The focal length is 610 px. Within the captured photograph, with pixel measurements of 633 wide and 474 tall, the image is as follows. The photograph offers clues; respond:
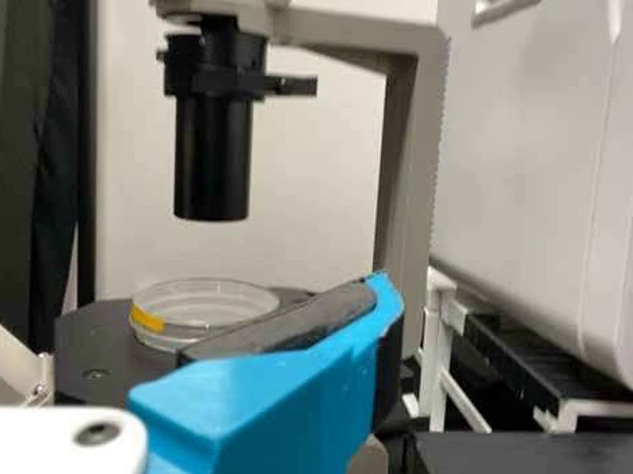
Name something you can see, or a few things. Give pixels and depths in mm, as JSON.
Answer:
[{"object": "dish", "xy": [205, 309], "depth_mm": 367}]

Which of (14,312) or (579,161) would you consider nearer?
(579,161)

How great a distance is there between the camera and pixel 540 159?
437 mm

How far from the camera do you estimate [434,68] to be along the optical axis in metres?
0.384

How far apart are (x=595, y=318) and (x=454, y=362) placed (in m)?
0.282

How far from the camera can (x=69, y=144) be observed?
0.960 meters

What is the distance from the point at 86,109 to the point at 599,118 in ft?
2.679

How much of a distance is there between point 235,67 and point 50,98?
0.749 metres

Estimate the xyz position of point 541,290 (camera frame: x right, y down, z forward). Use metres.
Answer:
(0.155, 0.037, 0.428)

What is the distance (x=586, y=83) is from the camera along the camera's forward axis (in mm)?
384

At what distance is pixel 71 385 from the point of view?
30.7 centimetres

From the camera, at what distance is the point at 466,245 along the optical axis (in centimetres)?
56.2

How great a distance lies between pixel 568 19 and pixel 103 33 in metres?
0.789

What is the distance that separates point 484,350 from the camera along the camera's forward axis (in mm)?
502

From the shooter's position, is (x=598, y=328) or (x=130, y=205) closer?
(x=598, y=328)

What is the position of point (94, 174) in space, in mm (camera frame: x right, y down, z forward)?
(-368, -104, 1001)

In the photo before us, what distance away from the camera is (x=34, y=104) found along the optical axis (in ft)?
3.085

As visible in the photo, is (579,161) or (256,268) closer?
(579,161)
